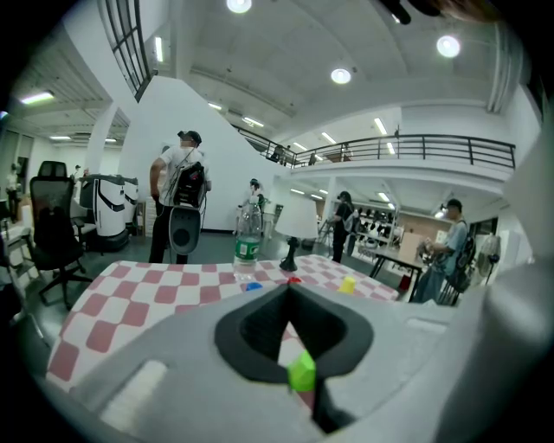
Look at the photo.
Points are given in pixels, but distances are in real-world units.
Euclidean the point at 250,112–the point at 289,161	308 cm
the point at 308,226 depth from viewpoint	55 cm
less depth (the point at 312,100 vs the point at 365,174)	the point at 365,174
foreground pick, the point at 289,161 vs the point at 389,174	the point at 389,174
